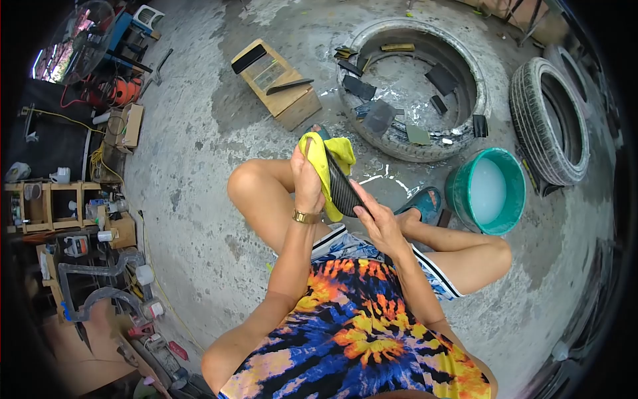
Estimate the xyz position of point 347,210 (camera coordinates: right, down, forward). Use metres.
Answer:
(0.054, 0.025, 0.369)

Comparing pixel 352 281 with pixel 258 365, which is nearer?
pixel 258 365

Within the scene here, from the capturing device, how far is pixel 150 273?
1052 mm

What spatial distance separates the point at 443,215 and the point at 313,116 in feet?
2.239

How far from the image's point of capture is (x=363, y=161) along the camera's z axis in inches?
30.68

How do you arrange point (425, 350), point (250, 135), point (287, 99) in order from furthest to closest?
point (250, 135)
point (287, 99)
point (425, 350)

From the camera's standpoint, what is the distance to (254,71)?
2.243ft

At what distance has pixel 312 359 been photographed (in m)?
0.182

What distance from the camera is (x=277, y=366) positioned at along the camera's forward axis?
0.168m

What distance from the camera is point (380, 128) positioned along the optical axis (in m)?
0.554

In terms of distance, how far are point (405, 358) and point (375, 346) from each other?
0.046m

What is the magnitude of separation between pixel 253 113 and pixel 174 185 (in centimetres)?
64.8

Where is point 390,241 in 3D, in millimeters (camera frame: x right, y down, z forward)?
(127, 79, 338)

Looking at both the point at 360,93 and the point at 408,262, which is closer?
the point at 408,262

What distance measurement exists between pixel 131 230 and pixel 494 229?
2158 mm

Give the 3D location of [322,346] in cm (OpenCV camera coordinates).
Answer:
(0.5, 18.7, 20.6)

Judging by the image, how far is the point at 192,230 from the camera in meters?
0.984

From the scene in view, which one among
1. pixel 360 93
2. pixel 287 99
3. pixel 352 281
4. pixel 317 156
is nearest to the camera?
pixel 317 156

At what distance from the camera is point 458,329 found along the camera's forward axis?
675 mm

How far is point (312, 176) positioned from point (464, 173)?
539mm

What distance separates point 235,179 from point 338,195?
0.214 m

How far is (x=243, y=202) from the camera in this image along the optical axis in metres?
0.406
